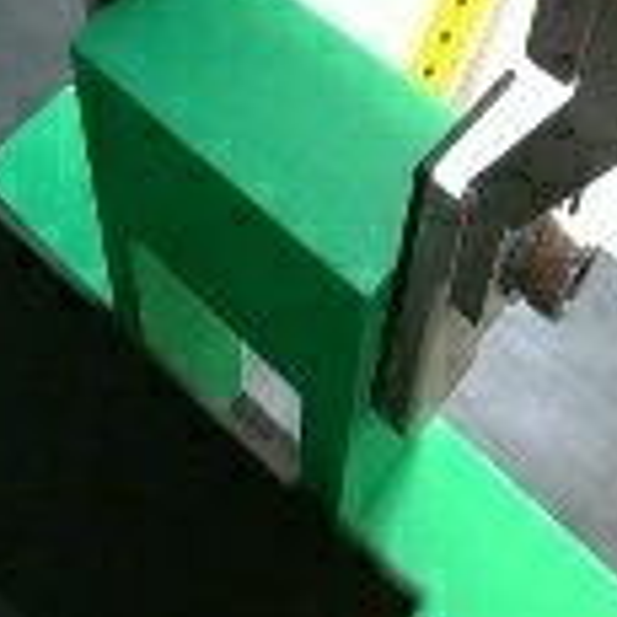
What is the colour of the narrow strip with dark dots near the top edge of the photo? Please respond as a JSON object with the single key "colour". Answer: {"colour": "yellow"}
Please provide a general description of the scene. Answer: The photo is a blurry close view of a green block-like structure with a rectangular opening in its side, with flat green areas on either side of it. A dark grey, angular part with a round, brownish fitting is at the right, and a large black shape fills the lower left. Parts of a grey surface and a bright white area are visible in the background.
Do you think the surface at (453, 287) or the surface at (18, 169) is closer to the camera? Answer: surface at (453, 287)
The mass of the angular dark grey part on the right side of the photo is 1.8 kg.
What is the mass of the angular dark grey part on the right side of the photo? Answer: 1.8 kg
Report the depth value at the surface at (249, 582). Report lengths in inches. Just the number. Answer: 5.8
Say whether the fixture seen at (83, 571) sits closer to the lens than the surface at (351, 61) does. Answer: Yes.
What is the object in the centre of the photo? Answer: A green block-like structure with an opening
